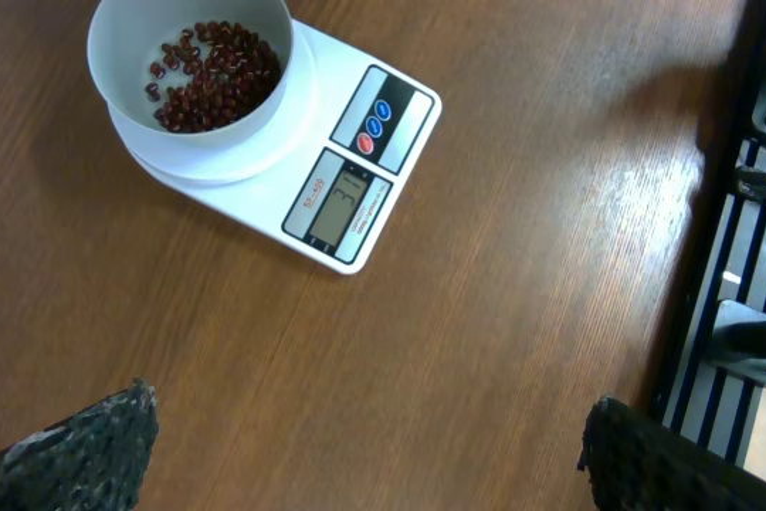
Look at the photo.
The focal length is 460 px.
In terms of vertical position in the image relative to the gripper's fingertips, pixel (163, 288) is further up.
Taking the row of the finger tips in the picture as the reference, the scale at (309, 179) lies above it.
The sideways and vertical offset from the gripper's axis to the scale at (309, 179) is 1.9 in left and 0.9 in down.
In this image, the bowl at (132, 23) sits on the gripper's left.
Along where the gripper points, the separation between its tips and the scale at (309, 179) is 9.6 in.
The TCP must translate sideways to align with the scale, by 1.9 in left.
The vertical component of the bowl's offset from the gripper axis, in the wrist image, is 3.1 in up.
